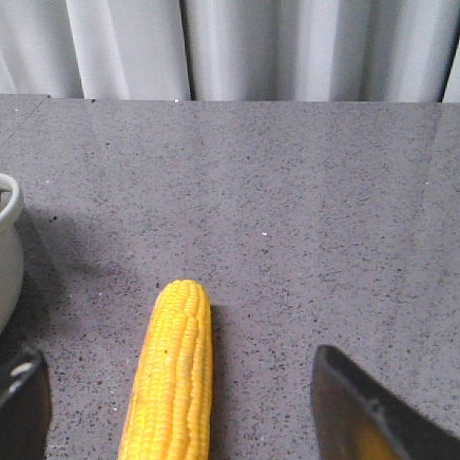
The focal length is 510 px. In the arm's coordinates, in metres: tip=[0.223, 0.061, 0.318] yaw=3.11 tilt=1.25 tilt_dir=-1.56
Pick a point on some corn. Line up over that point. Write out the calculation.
Corn: at (163, 456)
Spot straight below the gripper: below the image
Gap right in the image ≈ -0.031 m
Gap up in the image ≈ 0.066 m
Image right, in the arm's axes = (cos(yaw), sin(yaw)) = (cos(3.11), sin(3.11)) = (-1.000, 0.032)
Image up, in the arm's axes = (-sin(yaw), cos(yaw)) = (-0.032, -1.000)
Move = gap right × image right + gap up × image up = -0.031 × (-1.000, 0.032) + 0.066 × (-0.032, -1.000) = (0.029, -0.067) m
Goal = tip + move = (0.223, 0.061) + (0.029, -0.067) = (0.252, -0.006) m
Distance to move = √(0.029² + (-0.067)²) = 0.073 m
Lined up before moving (within 0.02 m)? 0.073 ≥ 0.02, so no
